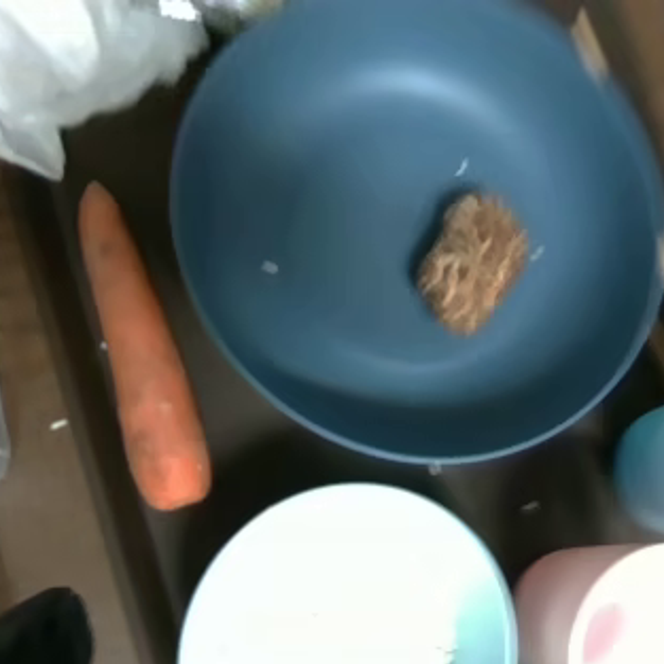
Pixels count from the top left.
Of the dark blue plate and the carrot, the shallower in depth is the carrot.
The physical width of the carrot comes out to 0.023 metres.
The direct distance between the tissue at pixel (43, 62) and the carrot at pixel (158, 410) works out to 0.147 metres.
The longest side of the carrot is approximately 0.130 metres.
